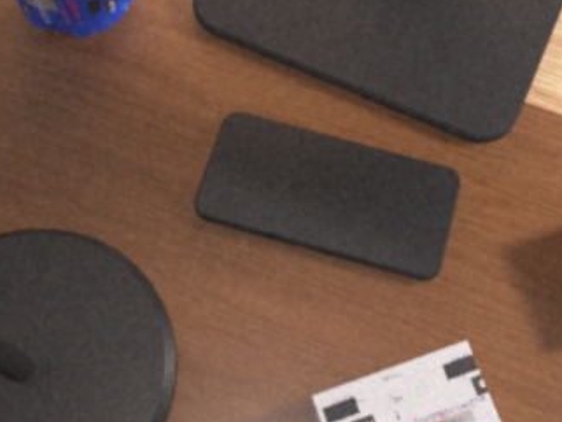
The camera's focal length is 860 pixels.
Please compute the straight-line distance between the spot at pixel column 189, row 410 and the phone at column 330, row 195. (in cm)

14.1 cm

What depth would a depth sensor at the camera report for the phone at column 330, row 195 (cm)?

50.0 cm

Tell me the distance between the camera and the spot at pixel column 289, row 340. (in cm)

47.9 cm

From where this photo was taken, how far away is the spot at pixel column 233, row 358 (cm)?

47.7 cm

